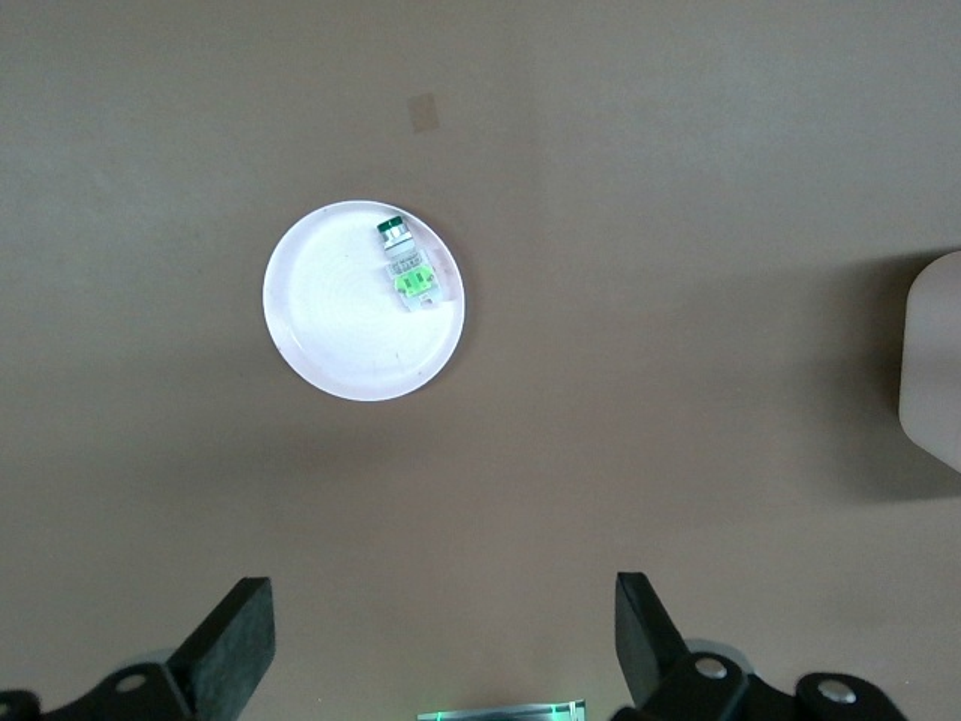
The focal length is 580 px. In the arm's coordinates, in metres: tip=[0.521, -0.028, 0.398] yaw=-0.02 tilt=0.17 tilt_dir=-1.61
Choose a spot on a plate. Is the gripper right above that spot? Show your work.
Plate: pixel (341, 326)
Going straight down, the gripper lands at: (475, 324)
Gap right in the picture ≈ -0.126 m
Gap up in the picture ≈ 0.001 m
Picture right, in the arm's axes = (cos(yaw), sin(yaw)) = (cos(-0.02), sin(-0.02)) = (1.000, -0.020)
Picture up, in the arm's axes = (-sin(yaw), cos(yaw)) = (0.020, 1.000)
Move = gap right × picture right + gap up × picture up = -0.126 × (1.000, -0.020) + 0.001 × (0.020, 1.000) = (-0.126, 0.004) m
Target = tip + move = (0.521, -0.028) + (-0.126, 0.004) = (0.395, -0.024) m
Length of the move = √((-0.126)² + 0.004²) = 0.126 m
Lined up (within 0.02 m)? 0.126 ≥ 0.02, so no
